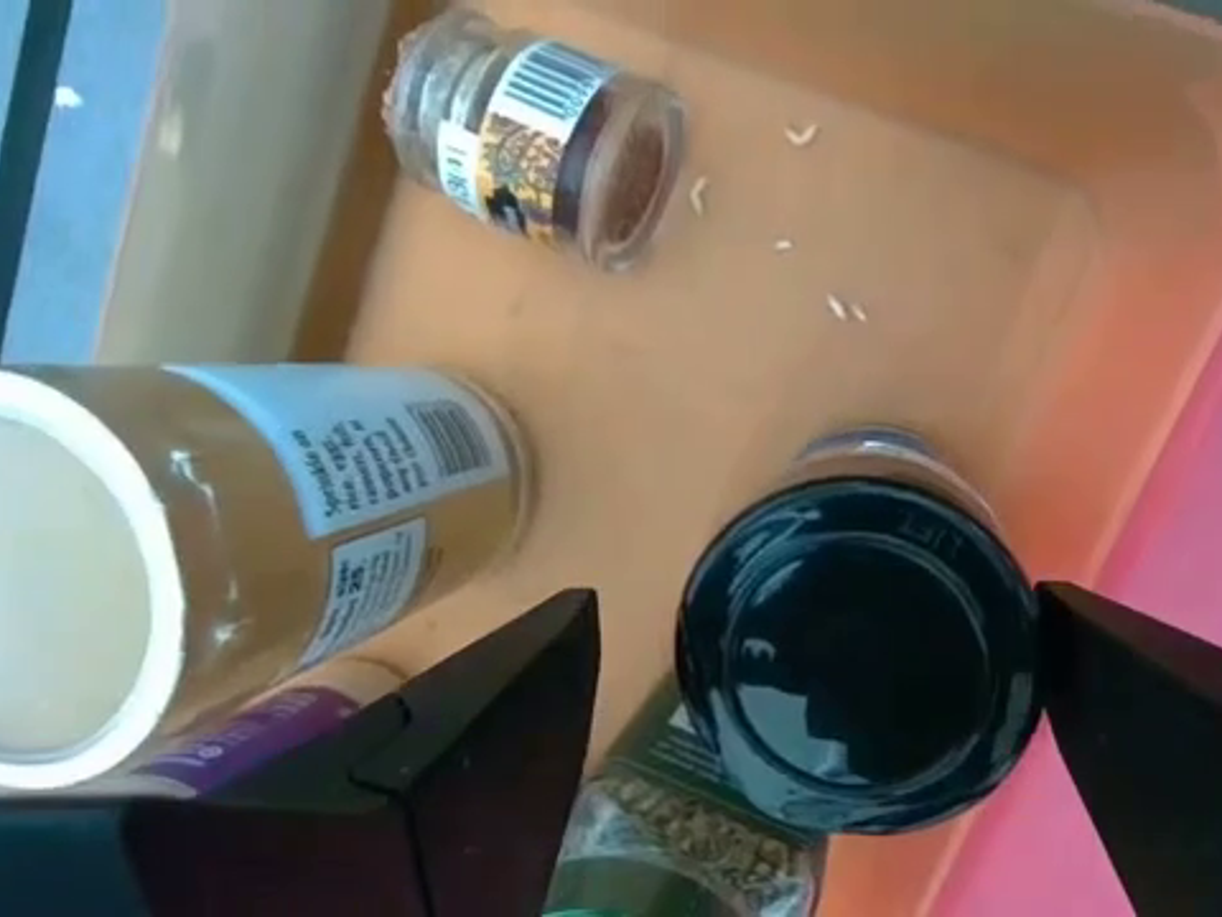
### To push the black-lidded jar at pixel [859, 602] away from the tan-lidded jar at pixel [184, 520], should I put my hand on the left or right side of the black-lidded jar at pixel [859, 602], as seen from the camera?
left

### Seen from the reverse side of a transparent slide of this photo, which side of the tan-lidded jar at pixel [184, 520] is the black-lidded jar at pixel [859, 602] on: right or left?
left

